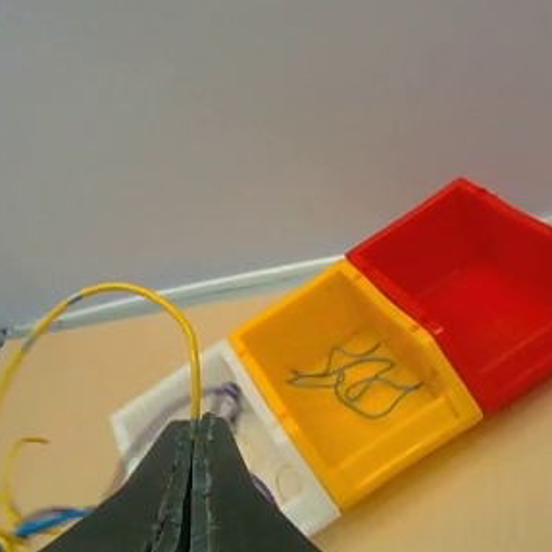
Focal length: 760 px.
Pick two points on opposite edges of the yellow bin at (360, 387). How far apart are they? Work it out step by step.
True span ≈ 12.0 cm
Opposite edges: (281, 426), (424, 331)
Apparent span = sqrt((424 - 281)^2 + (426 - 331)^2) = 172 px
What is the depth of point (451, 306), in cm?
64.1
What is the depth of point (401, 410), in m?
0.59
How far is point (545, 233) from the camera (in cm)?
54.1
